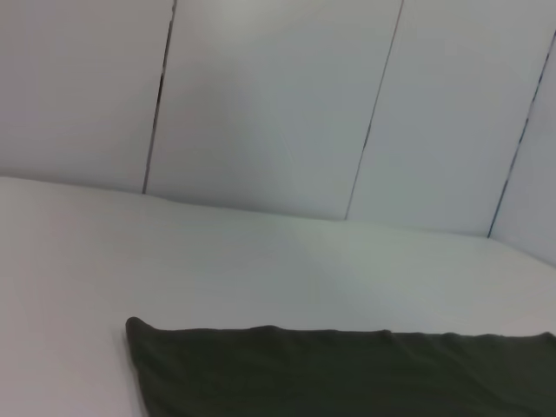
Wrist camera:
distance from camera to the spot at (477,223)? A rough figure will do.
Around 1172mm.
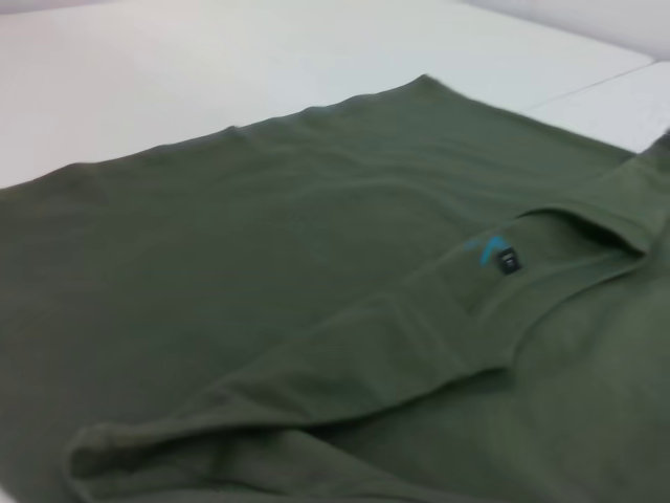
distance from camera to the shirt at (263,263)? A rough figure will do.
Around 383mm.
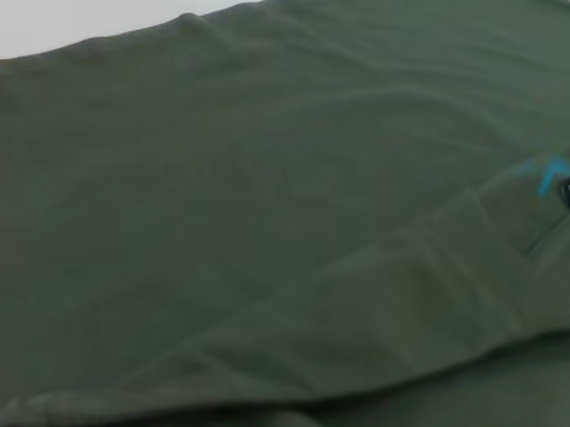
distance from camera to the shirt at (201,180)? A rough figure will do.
Around 389mm.
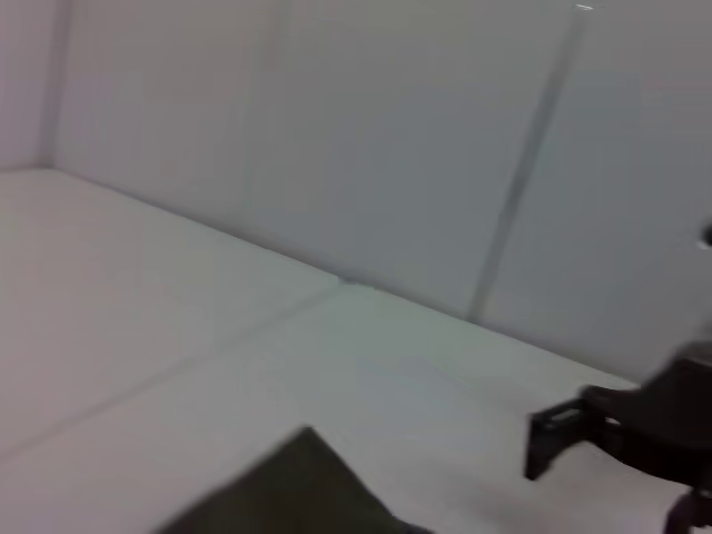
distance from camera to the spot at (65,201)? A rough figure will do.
Around 1011mm.
